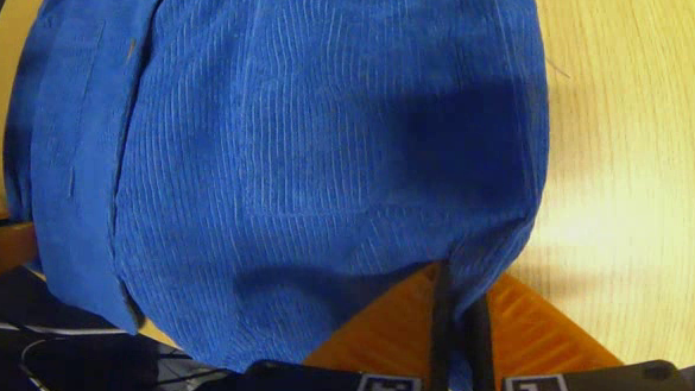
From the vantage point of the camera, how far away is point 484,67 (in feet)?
0.399

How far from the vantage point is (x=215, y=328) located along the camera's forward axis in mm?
162

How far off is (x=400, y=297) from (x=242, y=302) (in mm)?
76

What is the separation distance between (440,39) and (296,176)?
81mm

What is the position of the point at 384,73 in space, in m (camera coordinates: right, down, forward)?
(0.013, -0.053, 0.138)

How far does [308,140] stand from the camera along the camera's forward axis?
0.147 metres

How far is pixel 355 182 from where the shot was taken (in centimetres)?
14.1

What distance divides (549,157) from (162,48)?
18.2cm

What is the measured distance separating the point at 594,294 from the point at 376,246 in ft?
0.291

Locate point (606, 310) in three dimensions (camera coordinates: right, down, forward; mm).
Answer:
(98, 59, 122)

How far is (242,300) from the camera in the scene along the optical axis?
0.516ft

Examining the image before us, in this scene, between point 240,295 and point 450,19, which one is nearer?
point 450,19

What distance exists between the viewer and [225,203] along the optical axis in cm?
15.7

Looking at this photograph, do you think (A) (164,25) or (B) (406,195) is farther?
(A) (164,25)

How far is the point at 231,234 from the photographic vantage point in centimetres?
15.6

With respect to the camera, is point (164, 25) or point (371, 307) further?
point (164, 25)

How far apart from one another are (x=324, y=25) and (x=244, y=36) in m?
0.042

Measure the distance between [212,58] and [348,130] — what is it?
0.256ft

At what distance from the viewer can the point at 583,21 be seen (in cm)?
11.9

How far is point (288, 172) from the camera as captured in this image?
0.149 meters

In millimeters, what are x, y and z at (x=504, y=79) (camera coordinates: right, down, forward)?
(54, -46, 119)
